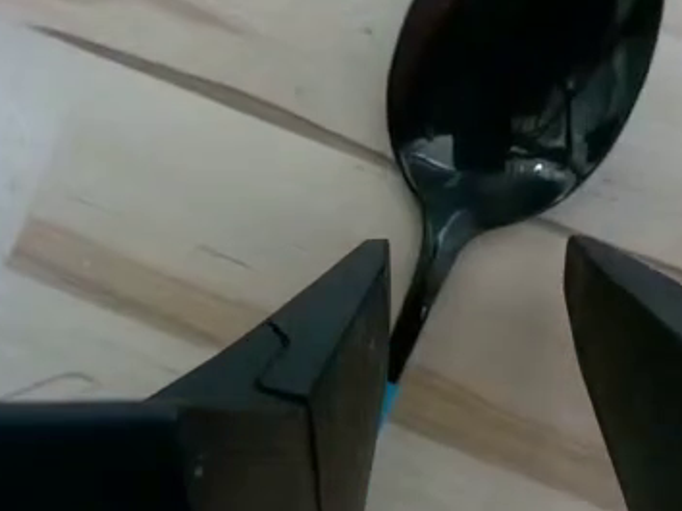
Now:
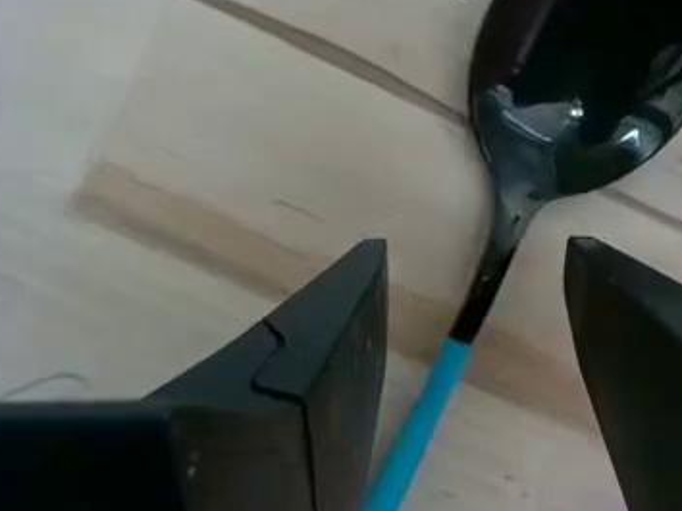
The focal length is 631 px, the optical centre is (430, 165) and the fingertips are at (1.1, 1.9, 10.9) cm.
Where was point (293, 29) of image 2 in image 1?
[203, 81]
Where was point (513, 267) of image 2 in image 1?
[438, 303]
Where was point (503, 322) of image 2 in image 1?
[428, 360]
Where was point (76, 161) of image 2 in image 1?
[11, 221]
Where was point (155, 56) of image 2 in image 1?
[79, 119]
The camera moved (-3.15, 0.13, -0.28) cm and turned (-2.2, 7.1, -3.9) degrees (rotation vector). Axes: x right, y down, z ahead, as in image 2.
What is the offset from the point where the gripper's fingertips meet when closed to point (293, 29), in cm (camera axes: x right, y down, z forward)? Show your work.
Same point in image 1: (203, 81)
Lens distortion: small
Corrected for the turn = (203, 81) rotated by (2.2, -7.1, 3.9) degrees = (116, 32)
Disparity in x = 116 - 293 = -177 px
Pixels from centre = 116 - 430 = -314 px
Depth = (focal length * move right - pixels from centre * move ahead) / disparity = (631 * (-3.15) - (-314) * (-0.28)) / (-177) = (-1987.65 - 87.92) / (-177) = -2075.57 / (-177) = 11.7 cm
Right of the camera = (x - centre x) * depth / focal length = (293 - 430) * 11.7 / 631 = -2.5 cm
Down from the camera = (y - centre y) * depth / focal length = (29 - 165) * 11.7 / 631 = -2.5 cm
Offset = (right, down, depth) - fingertips = (-2.5, -2.5, 11.7) - (1.1, 1.9, 10.9) = (-3.6, -4.4, 0.8) cm
Between the fingers? no
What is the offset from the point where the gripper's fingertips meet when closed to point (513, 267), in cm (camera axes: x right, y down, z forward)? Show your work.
Same point in image 1: (438, 303)
Lens distortion: small
Corrected for the turn = (438, 303) rotated by (2.2, -7.1, 3.9) degrees = (351, 276)
Disparity in x = 351 - 513 = -162 px
Pixels from centre = 351 - 430 = -79 px
Depth = (focal length * move right - pixels from centre * move ahead) / disparity = (631 * (-3.15) - (-79) * (-0.28)) / (-162) = (-1987.65 - 22.12) / (-162) = -2009.77 / (-162) = 12.4 cm
Right of the camera = (x - centre x) * depth / focal length = (513 - 430) * 12.4 / 631 = 1.6 cm
Down from the camera = (y - centre y) * depth / focal length = (267 - 165) * 12.4 / 631 = 2.0 cm
Offset = (right, down, depth) - fingertips = (1.6, 2.0, 12.4) - (1.1, 1.9, 10.9) = (0.5, 0.1, 1.5) cm
Between the fingers? maybe
